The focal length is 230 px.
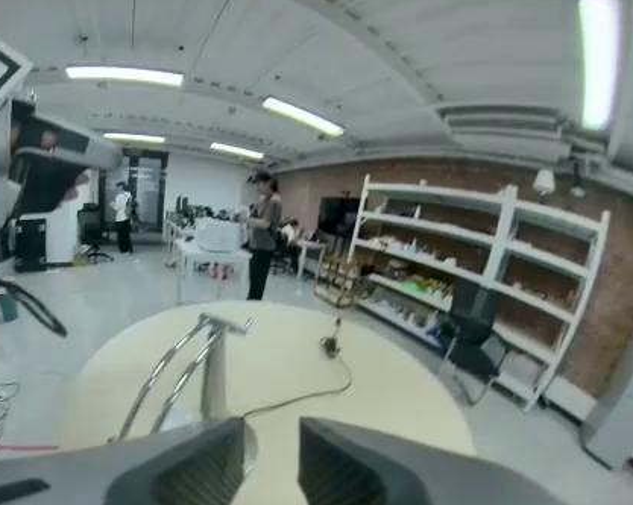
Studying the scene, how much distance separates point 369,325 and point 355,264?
929 mm

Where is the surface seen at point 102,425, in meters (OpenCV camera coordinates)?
(-0.345, 0.270, 0.199)

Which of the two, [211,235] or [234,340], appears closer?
[234,340]

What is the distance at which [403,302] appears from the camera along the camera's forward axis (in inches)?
122.57

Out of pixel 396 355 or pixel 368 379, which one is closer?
pixel 368 379

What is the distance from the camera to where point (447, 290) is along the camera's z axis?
266.7 cm

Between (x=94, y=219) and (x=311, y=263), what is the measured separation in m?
4.32

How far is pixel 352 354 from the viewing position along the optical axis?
67.2 cm

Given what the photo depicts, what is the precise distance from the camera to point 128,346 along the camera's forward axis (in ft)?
1.37

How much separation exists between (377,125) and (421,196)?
1.31 m

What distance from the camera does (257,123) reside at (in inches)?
154.19

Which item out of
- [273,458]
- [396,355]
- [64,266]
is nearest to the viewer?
[273,458]

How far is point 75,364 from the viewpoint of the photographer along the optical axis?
0.89 meters

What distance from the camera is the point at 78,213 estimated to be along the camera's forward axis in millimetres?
2727

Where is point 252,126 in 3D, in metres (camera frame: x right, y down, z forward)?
(-1.096, -2.400, 4.062)

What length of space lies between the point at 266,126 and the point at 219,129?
1023 mm

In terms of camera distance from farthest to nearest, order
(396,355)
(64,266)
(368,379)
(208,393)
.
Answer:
(64,266), (396,355), (368,379), (208,393)

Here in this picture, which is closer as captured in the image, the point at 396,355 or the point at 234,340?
the point at 234,340

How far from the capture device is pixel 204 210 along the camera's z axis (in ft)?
11.47

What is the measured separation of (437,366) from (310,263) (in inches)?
129.82

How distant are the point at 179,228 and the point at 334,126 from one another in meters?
2.72

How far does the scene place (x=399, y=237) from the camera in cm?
349.3

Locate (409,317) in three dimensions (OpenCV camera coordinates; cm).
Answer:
(120.2, 78.7, 280.4)
